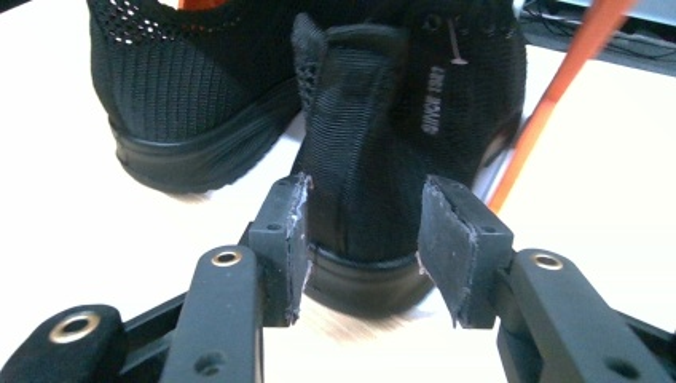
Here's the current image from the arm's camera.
Q1. Give the 3D distance separating the surface at 216,238 and the orange strip near 550,102. In cm, please. Format: JSON
A1. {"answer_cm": 18.7}

Q2. How far off is the orange strip near 550,102 from whoever took this picture? In cm, please. Format: JSON
A2. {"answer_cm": 14.3}

Q3. When you look at this picture and think about how far things are from the camera, which would you say is nearer, the surface at 351,122 or the surface at 216,238? Format: JSON
A3. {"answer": "surface at 351,122"}

